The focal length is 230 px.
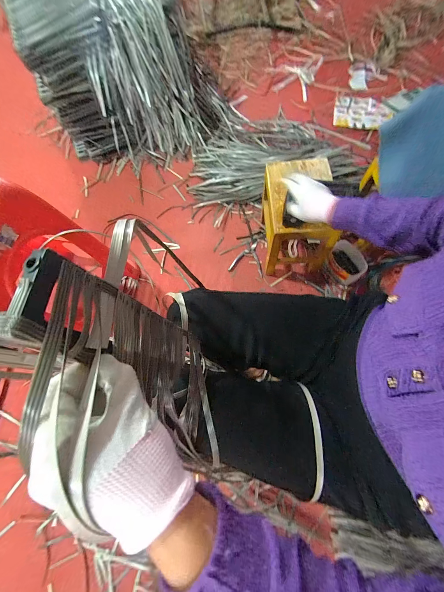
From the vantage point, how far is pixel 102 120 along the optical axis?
102.5 cm

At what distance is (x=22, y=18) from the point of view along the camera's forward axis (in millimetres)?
847

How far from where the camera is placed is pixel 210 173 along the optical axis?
3.483 feet

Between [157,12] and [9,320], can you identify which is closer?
[9,320]

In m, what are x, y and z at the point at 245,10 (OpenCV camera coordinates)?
(0.156, -1.920, 1.556)

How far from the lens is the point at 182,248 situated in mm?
961

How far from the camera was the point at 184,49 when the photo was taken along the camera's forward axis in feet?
3.316

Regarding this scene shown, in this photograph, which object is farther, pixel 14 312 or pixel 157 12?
pixel 157 12

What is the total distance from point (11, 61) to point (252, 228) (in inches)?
68.57

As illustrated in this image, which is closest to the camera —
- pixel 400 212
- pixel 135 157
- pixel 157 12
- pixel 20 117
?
pixel 400 212

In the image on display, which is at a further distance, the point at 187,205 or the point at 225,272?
the point at 187,205

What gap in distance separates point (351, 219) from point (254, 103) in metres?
1.260

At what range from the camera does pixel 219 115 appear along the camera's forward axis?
1217mm

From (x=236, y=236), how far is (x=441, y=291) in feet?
2.611

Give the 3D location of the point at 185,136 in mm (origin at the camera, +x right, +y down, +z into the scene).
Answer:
(-174, -753, 1094)

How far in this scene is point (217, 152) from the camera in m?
1.079

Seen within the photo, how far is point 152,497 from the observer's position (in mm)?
138

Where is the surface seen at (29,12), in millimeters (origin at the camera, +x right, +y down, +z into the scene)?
(-705, -1041, 848)

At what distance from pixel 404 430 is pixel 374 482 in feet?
0.594

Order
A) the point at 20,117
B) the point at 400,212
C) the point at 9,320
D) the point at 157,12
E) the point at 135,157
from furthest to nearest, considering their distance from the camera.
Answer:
the point at 20,117 > the point at 135,157 > the point at 157,12 > the point at 400,212 > the point at 9,320

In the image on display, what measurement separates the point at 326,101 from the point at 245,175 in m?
0.647

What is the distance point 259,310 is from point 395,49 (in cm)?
190.8

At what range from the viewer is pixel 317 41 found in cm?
134.2
